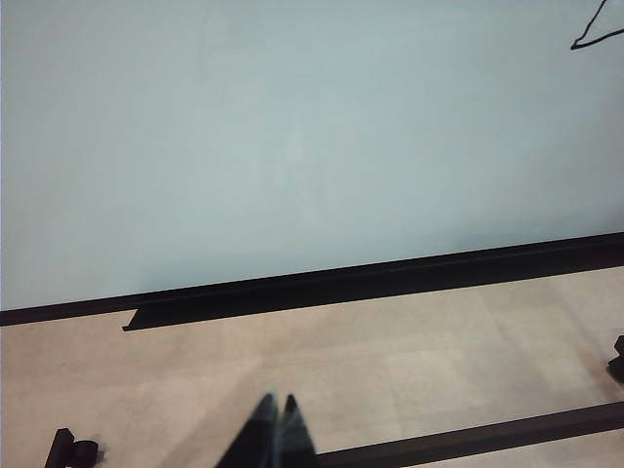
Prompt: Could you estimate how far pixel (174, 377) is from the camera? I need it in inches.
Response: It's roughly 16.1 in from the lens.

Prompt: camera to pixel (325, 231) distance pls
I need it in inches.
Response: Roughly 18.6 in from the viewpoint.

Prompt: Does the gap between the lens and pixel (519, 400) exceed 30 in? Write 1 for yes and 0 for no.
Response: 0

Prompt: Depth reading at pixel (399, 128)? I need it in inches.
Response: 16.1 in, roughly.

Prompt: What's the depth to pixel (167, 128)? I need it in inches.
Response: Pixel (167, 128) sits about 15.1 in away.

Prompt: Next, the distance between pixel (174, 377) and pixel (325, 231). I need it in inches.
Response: Looks like 8.0 in.

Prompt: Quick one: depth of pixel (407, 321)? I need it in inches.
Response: About 17.2 in.

